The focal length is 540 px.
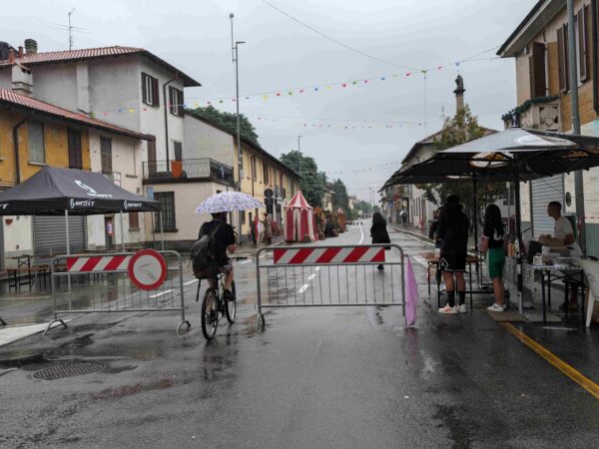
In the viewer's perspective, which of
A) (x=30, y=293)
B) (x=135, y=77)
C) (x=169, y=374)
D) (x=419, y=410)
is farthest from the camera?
(x=135, y=77)

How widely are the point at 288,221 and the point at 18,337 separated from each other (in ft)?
78.1

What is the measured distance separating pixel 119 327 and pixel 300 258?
10.1 feet

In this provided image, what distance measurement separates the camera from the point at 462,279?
8.29 m

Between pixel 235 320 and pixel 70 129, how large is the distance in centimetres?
1800

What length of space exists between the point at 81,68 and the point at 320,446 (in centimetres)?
3067

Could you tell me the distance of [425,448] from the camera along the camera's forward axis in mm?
3624

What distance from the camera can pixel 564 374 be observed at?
513 centimetres

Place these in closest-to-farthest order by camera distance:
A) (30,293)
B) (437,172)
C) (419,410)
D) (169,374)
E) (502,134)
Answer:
(419,410), (169,374), (502,134), (437,172), (30,293)

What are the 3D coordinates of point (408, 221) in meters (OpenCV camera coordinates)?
(14.85, -0.47, 72.45)

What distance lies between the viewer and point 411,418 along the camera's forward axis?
4155 mm

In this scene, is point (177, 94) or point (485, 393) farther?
point (177, 94)

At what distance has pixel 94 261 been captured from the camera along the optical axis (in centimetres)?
842

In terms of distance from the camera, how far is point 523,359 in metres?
5.70

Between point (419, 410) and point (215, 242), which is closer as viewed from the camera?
point (419, 410)

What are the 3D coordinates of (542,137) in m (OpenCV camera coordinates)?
(3.30, -1.19, 7.18)

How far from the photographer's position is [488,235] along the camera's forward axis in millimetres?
8261

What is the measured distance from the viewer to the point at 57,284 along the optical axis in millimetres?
15696

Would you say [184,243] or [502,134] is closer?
[502,134]

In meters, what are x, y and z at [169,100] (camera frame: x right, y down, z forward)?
(-7.97, -7.62, 33.33)

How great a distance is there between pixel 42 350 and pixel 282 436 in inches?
178

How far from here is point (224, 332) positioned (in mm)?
7667

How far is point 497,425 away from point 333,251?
4.06 meters
